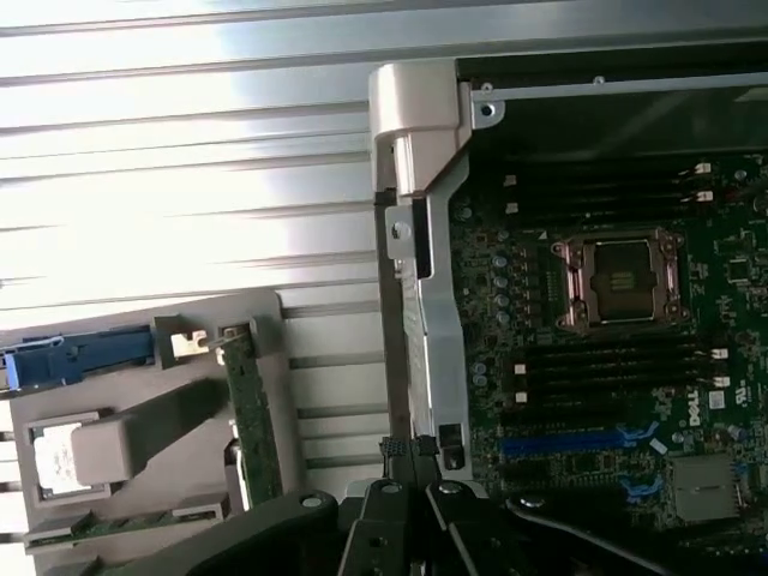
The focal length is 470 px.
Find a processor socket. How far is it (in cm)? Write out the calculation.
Location: (622, 273)
Edge pixels: (567, 285), (677, 276)
Size in the image = √((677 − 567)² + (285 − 276)²) = 110 px
Real size ≈ 8.5 cm
Depth = focal length × real size ÷ size in the image = 470 × 8.5 ÷ 110 = 36.3 cm
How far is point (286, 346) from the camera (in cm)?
37.2
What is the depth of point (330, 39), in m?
0.369
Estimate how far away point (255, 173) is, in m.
0.373
